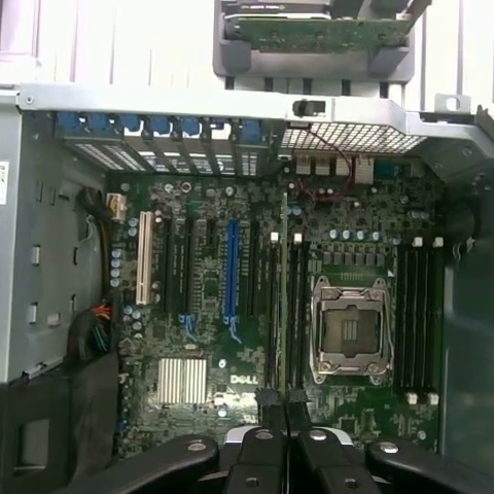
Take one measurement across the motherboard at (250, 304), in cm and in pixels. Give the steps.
Physical size ≈ 30.4 cm
Opposite edges: (121, 308), (439, 300)
Size in the image = sqrt((439 - 121)^2 + (308 - 300)^2) = 318 px
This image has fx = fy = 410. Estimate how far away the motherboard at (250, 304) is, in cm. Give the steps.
Depth = focal length * physical size / size in the image = 410 * 30.4 / 318 = 39.2 cm
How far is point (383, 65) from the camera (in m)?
0.402
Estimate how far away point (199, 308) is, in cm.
38.7
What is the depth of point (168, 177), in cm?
39.1
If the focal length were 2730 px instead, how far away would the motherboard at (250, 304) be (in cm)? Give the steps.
Depth = focal length * physical size / size in the image = 2730 * 30.4 / 318 = 261.0 cm
